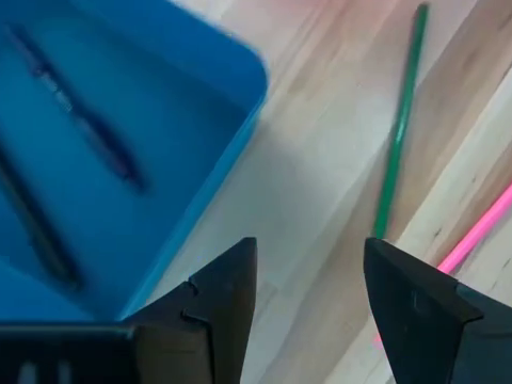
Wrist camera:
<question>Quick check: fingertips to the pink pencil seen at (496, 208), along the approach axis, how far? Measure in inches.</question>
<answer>4.4</answer>
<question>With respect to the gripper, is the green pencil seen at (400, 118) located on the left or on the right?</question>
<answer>right</answer>
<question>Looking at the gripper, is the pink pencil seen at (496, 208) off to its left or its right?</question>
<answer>right</answer>
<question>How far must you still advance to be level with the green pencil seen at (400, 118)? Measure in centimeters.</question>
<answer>13.4</answer>
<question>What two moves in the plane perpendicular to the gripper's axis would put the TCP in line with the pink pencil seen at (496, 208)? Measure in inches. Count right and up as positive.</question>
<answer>5.0, -1.1</answer>
